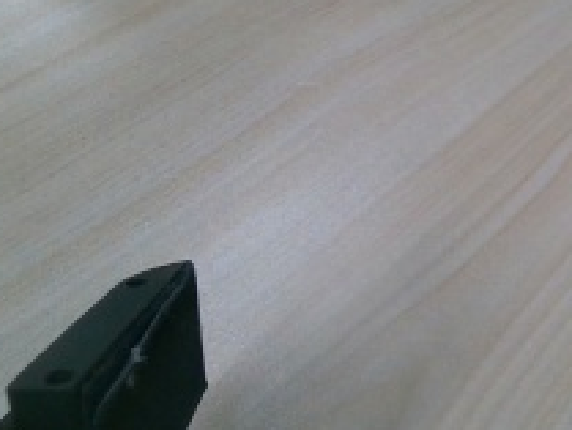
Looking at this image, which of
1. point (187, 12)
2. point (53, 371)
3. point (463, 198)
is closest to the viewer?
point (53, 371)

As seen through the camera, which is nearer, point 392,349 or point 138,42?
point 392,349

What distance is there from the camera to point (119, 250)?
14.3cm

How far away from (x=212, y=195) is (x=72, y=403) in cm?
8.9

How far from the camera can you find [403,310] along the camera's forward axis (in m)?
0.142

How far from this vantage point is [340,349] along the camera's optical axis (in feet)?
0.447

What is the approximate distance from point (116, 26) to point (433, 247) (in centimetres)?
10.6

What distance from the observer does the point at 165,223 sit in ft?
0.484

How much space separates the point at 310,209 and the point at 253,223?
15mm

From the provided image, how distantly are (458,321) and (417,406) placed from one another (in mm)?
24

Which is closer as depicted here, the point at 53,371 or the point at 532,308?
the point at 53,371

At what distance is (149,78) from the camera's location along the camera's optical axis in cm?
16.7

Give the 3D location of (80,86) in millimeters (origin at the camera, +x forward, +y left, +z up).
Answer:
(164, 52, 33)

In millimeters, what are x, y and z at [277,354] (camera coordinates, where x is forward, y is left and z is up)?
(134, 2, -32)

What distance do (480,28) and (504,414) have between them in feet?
0.398

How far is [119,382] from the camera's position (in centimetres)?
7.3

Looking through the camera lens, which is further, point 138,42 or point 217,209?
point 138,42

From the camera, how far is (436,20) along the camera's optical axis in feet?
0.617

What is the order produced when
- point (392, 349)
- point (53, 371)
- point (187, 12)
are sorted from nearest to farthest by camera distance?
1. point (53, 371)
2. point (392, 349)
3. point (187, 12)

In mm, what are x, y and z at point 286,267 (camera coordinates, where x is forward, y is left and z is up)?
(145, 0, -13)

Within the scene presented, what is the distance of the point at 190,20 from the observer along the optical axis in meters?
0.178

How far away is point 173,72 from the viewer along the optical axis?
0.169m

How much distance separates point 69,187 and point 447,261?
0.308ft
